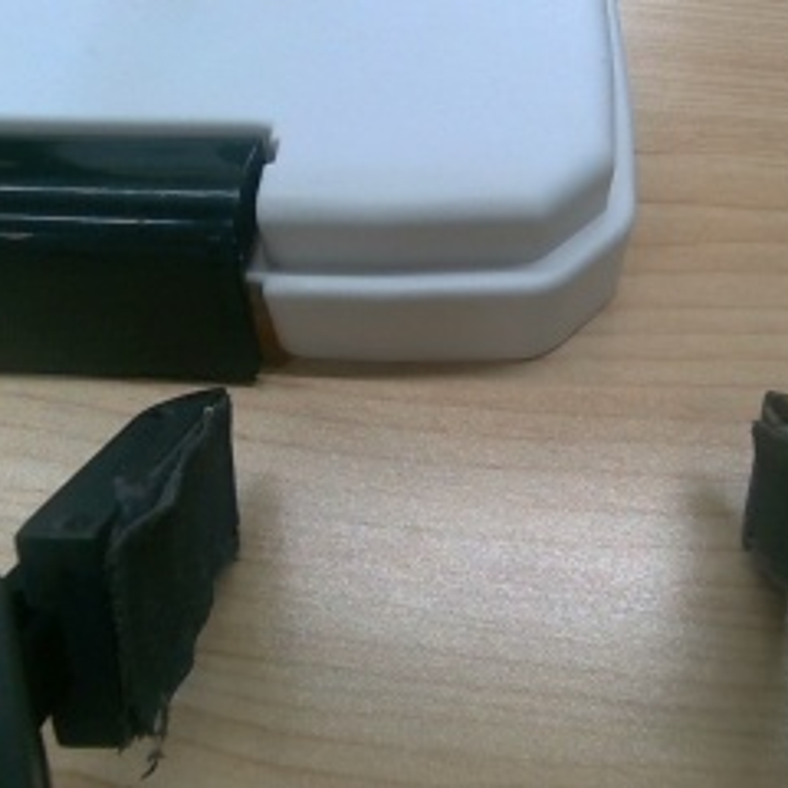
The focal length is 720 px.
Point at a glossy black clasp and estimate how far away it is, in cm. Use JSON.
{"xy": [21, 247], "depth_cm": 10.2}
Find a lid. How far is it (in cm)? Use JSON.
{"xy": [389, 100], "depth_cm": 11.0}
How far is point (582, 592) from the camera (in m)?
0.105
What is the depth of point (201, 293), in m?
0.107
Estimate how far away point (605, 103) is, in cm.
11.2
